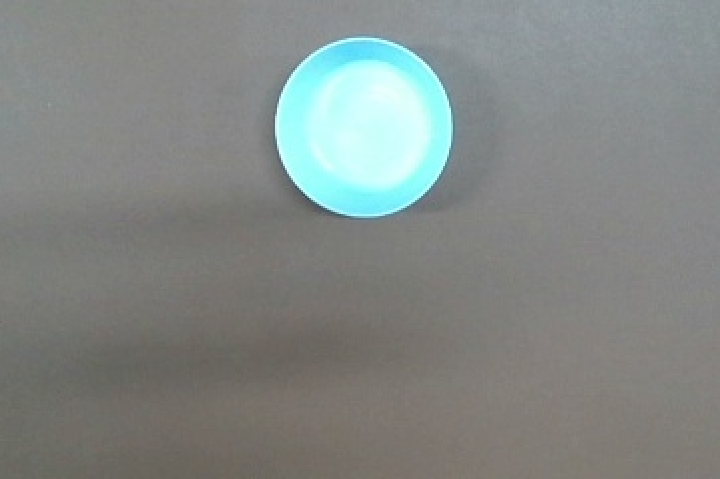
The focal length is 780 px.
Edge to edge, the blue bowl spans 12.3 cm.
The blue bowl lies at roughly 56.0 cm from the camera.
